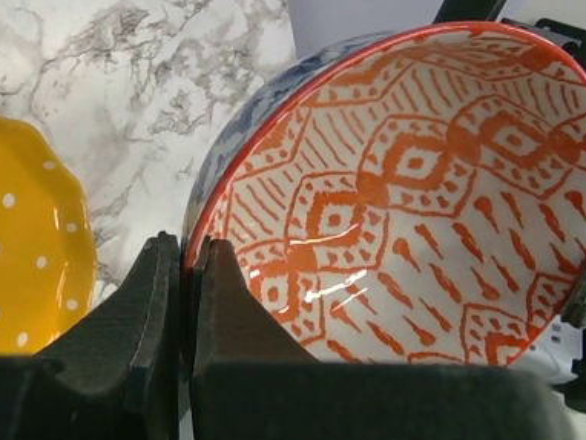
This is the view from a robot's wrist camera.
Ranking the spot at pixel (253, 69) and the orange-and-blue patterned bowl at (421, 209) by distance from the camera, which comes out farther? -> spot at pixel (253, 69)
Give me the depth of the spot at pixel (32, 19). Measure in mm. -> 376
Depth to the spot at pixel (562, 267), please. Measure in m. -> 0.184
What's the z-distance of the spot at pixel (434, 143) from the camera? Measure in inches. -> 7.2
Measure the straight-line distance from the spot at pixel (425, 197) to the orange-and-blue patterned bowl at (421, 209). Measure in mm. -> 4
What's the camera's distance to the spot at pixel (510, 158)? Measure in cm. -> 18.1
